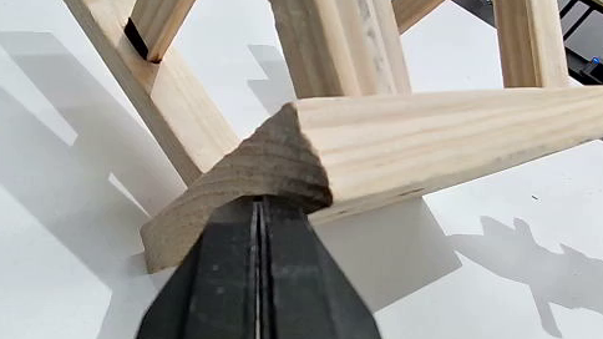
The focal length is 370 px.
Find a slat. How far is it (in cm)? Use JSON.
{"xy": [339, 155], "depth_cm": 8.6}
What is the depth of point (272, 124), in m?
0.10
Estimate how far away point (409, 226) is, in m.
0.29
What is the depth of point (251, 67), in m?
0.37
